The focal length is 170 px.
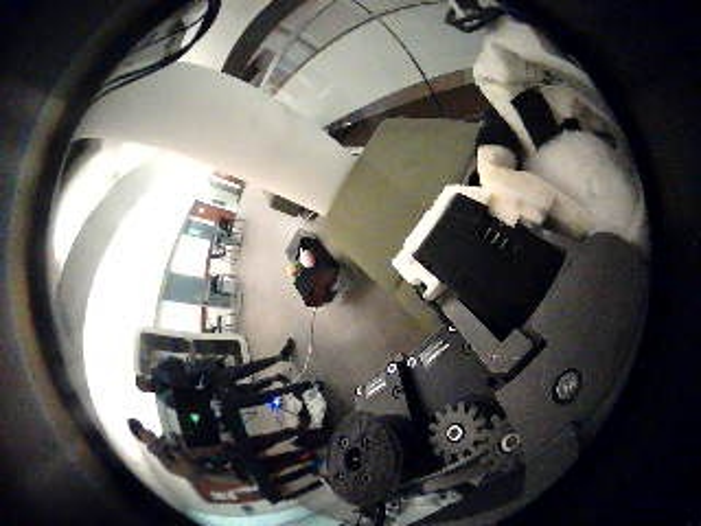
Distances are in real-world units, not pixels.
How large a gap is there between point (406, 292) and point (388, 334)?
2.006ft

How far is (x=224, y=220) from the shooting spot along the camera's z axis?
432.9cm

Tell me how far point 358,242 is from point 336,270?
0.419 m

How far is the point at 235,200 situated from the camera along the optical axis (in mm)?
7417

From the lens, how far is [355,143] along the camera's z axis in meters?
2.128

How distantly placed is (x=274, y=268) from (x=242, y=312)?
2095 millimetres

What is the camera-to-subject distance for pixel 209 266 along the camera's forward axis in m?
4.830

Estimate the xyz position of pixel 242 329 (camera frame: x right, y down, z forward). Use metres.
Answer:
(-2.500, 1.662, 3.305)

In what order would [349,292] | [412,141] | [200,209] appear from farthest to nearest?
1. [200,209]
2. [349,292]
3. [412,141]

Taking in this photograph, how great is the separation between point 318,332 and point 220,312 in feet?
14.953

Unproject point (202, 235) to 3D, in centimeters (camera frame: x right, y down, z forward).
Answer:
(-559.1, -92.9, 500.7)

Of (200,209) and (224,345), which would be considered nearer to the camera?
(224,345)

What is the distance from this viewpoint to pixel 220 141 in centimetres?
51.4

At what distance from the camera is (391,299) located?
41.56 inches

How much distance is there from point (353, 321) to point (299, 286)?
516 millimetres

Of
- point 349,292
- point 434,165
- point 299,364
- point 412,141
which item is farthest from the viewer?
point 299,364

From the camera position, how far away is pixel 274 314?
2.173 meters

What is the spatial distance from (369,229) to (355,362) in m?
1.006

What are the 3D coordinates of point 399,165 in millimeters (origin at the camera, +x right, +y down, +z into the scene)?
(223, -404, 631)

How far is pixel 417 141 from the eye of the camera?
58.6cm

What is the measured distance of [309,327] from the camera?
5.131 feet

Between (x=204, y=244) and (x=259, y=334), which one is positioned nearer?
(x=259, y=334)
